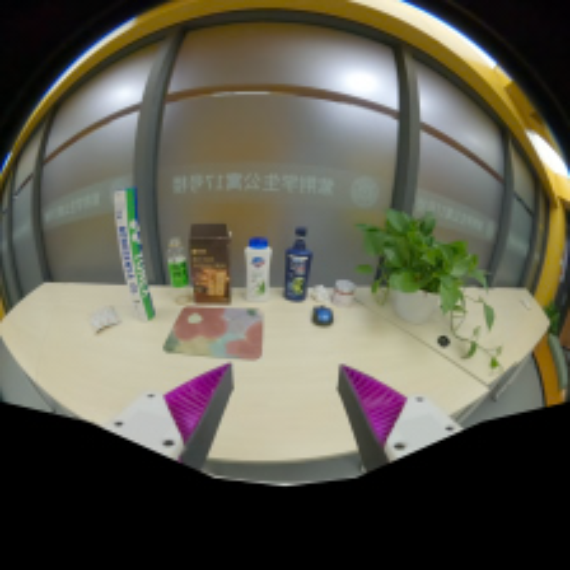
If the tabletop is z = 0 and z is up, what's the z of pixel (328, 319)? 2.6 centimetres
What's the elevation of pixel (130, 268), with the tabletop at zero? 17.5 centimetres
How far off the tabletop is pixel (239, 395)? 0.0 centimetres
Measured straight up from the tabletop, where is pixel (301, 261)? 14.6 centimetres
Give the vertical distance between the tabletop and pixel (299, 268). 12.4 centimetres
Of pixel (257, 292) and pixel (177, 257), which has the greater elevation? pixel (177, 257)
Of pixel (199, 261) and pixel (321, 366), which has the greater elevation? pixel (199, 261)
